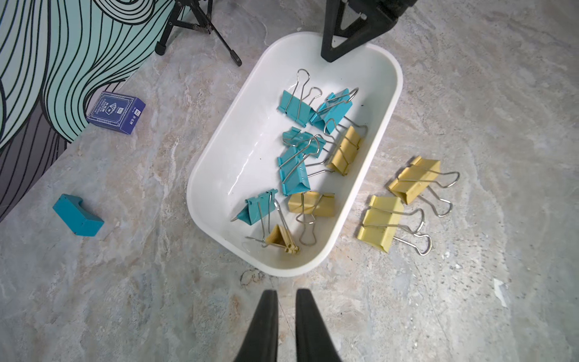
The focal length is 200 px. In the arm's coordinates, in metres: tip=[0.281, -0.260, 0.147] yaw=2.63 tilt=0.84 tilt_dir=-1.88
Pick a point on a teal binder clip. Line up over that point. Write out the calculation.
Teal binder clip: pixel (256, 209)
Going straight down, the gripper lands at: (315, 279)
Gap right in the picture ≈ -0.055 m
Gap up in the picture ≈ 0.068 m
Picture right, in the arm's axes = (cos(yaw), sin(yaw)) = (cos(2.63), sin(2.63)) = (-0.872, 0.490)
Picture up, in the arm's axes = (-sin(yaw), cos(yaw)) = (-0.490, -0.872)
Move = gap right × picture right + gap up × picture up = -0.055 × (-0.872, 0.490) + 0.068 × (-0.490, -0.872) = (0.015, -0.086) m
New position = tip + move = (0.281, -0.260) + (0.015, -0.086) = (0.296, -0.346) m
Length of the move = √(0.015² + (-0.086)²) = 0.087 m
Lined up before the move (within 0.02 m)? 0.087 ≥ 0.02, so no
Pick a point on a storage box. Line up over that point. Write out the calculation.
Storage box: pixel (117, 109)
Going straight down, the gripper lands at: (315, 279)
Gap right in the picture ≈ -0.322 m
Gap up in the picture ≈ 0.251 m
Picture right, in the arm's axes = (cos(yaw), sin(yaw)) = (cos(2.63), sin(2.63)) = (-0.872, 0.490)
Picture up, in the arm's axes = (-sin(yaw), cos(yaw)) = (-0.490, -0.872)
Move = gap right × picture right + gap up × picture up = -0.322 × (-0.872, 0.490) + 0.251 × (-0.490, -0.872) = (0.158, -0.377) m
New position = tip + move = (0.281, -0.260) + (0.158, -0.377) = (0.439, -0.637) m
Length of the move = √(0.158² + (-0.377)²) = 0.409 m
Lined up before the move (within 0.02 m)? 0.409 ≥ 0.02, so no
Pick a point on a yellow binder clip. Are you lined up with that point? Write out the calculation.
Yellow binder clip: pixel (384, 213)
Going straight down, the gripper lands at: (315, 279)
Gap right in the picture ≈ 0.077 m
Gap up in the picture ≈ 0.061 m
Picture right, in the arm's axes = (cos(yaw), sin(yaw)) = (cos(2.63), sin(2.63)) = (-0.872, 0.490)
Picture up, in the arm's axes = (-sin(yaw), cos(yaw)) = (-0.490, -0.872)
Move = gap right × picture right + gap up × picture up = 0.077 × (-0.872, 0.490) + 0.061 × (-0.490, -0.872) = (-0.097, -0.015) m
New position = tip + move = (0.281, -0.260) + (-0.097, -0.015) = (0.184, -0.275) m
Length of the move = √((-0.097)² + (-0.015)²) = 0.098 m
Lined up (within 0.02 m)? 0.098 ≥ 0.02, so no
